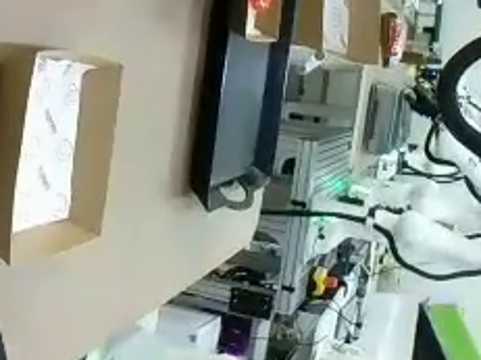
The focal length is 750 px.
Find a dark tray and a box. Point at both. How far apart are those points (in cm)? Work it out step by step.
Dark tray: at (236, 152), depth ≈ 98.4 cm
Box: at (15, 142), depth ≈ 47.0 cm
Offset across the image ≈ 17.3 cm
Depth offset = 98.4 - 47.0 = 51.4 cm
Straight-line distance = √(offset across the image² + depth offset²) = √(17.3² + 51.4²) = 54.2 cm
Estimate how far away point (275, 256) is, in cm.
244.5
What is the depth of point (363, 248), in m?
2.67
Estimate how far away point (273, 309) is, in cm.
244.9
